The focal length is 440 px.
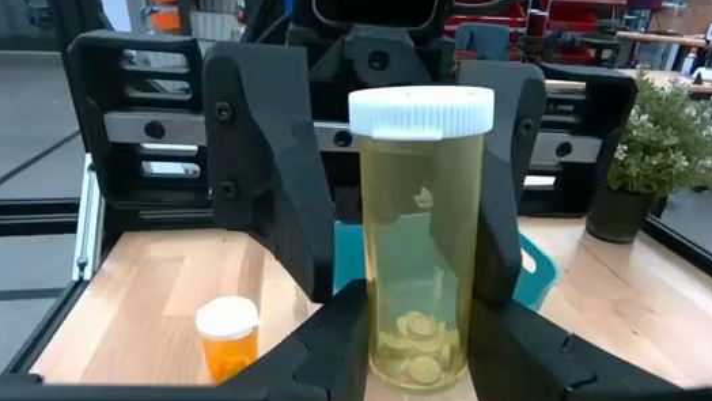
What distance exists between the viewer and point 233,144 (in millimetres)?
138

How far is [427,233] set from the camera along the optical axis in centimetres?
8.1

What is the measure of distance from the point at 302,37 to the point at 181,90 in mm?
47

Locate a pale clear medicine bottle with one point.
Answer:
(419, 245)

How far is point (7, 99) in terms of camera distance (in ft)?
14.160

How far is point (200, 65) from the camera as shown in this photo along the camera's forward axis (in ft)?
0.486

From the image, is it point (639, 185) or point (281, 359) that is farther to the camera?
point (639, 185)

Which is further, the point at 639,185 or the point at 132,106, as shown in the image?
the point at 639,185

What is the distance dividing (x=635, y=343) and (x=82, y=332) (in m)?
0.521

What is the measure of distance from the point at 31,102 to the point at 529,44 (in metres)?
4.662

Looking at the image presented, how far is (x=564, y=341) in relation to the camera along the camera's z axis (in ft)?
0.227

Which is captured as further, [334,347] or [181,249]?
[181,249]

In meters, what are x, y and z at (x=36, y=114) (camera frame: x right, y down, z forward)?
(-2.802, -0.747, 3.962)

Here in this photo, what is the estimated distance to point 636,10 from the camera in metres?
3.887

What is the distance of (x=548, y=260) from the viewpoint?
39.3 centimetres

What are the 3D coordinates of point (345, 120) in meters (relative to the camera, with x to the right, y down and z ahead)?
(-0.003, -0.028, 0.159)

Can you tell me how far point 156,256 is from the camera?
0.530 metres

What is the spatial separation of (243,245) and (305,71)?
17.88 inches
